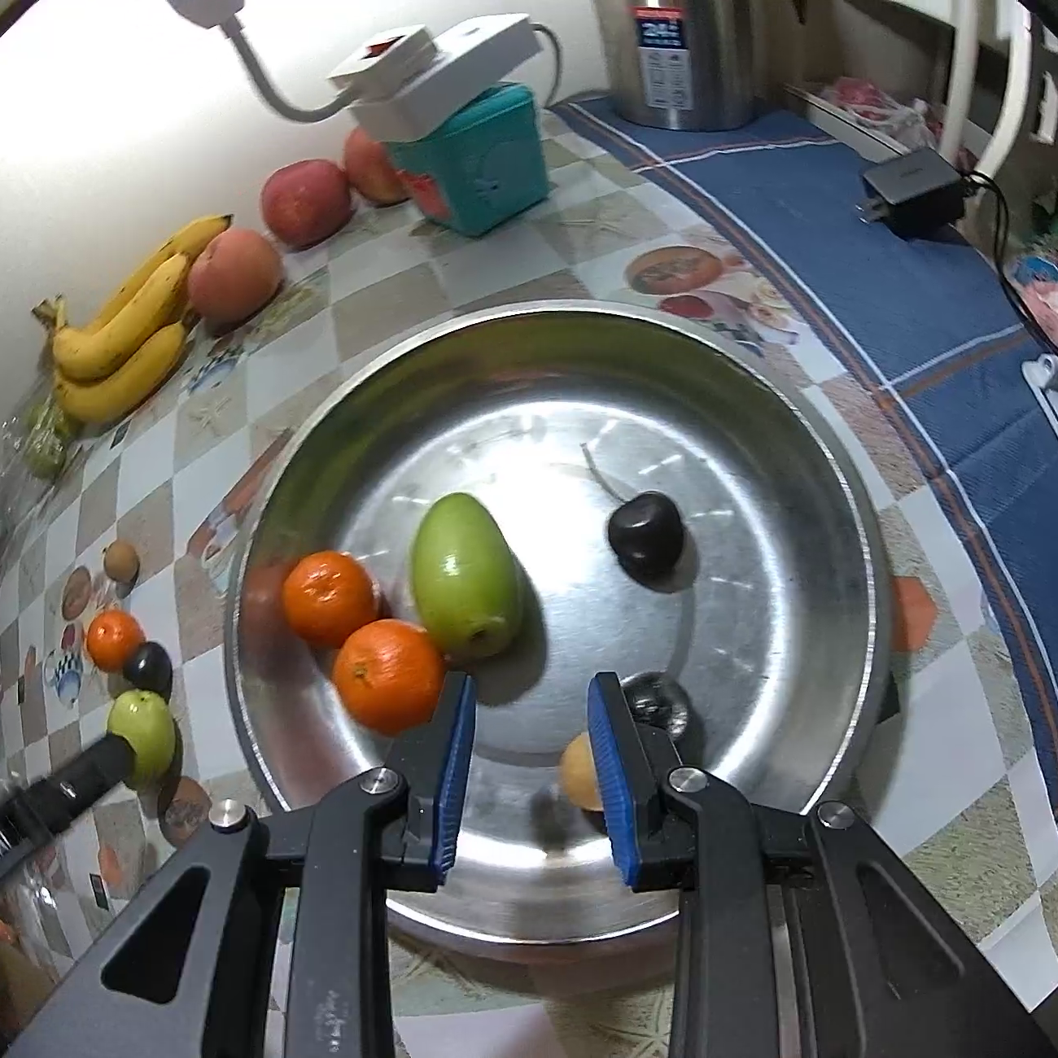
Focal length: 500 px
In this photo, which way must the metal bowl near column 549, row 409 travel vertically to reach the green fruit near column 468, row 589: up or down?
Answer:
Down.
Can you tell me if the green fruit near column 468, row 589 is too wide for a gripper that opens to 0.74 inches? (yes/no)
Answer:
Yes.
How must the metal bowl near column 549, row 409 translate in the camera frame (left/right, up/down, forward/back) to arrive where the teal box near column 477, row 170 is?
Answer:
Left 1.5 inches, up 6.1 inches and forward 0.5 inches.
